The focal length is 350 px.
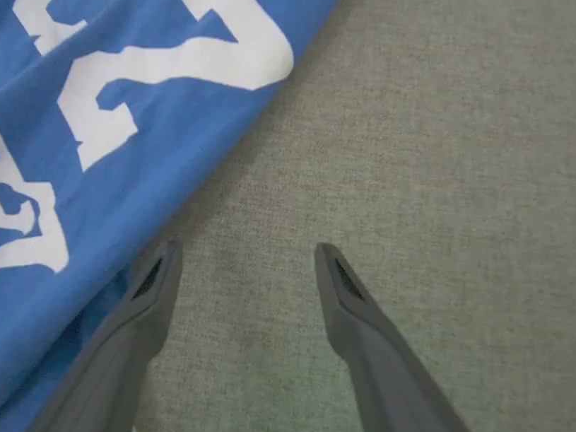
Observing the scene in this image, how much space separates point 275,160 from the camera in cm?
13.6

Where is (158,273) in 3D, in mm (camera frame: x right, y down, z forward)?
(-35, 16, 91)

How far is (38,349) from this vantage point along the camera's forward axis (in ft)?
0.32

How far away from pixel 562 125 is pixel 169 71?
16.2 cm

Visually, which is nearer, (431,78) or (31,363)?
(31,363)

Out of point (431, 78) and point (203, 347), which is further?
point (431, 78)

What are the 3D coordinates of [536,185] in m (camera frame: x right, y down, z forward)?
(0.095, -0.012, 0.143)

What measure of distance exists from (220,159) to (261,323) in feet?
0.19

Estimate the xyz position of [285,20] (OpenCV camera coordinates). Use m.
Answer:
(-0.001, -0.076, 0.134)

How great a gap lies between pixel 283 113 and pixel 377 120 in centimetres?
3.8

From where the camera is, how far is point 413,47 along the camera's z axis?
158mm

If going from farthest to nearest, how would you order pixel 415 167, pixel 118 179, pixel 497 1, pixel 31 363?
pixel 497 1
pixel 415 167
pixel 118 179
pixel 31 363

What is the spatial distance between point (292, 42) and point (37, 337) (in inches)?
5.28

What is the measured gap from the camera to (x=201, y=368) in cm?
11.4

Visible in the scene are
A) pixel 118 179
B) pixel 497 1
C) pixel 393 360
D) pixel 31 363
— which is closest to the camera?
pixel 393 360

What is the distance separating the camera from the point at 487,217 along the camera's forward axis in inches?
5.40

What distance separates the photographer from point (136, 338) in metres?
0.07

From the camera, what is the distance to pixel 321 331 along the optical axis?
0.12 meters

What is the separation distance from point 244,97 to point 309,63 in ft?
0.14

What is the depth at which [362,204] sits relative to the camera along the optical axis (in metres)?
0.13

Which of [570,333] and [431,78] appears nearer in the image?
[570,333]

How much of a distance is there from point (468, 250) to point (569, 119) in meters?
0.08

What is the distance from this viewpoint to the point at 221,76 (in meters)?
0.12
